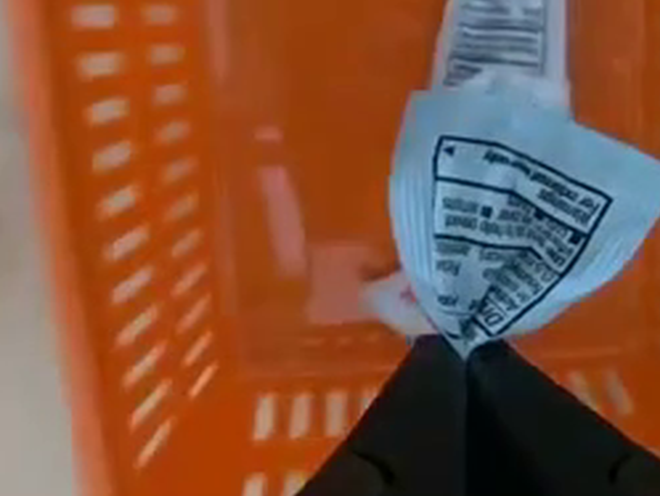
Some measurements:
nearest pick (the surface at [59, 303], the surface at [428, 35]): the surface at [59, 303]
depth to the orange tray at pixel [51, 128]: 11.8 cm
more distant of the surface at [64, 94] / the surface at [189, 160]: the surface at [189, 160]
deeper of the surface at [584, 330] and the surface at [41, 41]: the surface at [584, 330]
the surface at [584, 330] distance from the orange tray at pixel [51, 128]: 11.3 cm
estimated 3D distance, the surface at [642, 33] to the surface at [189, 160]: 8.9 cm
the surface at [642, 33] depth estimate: 15.9 cm
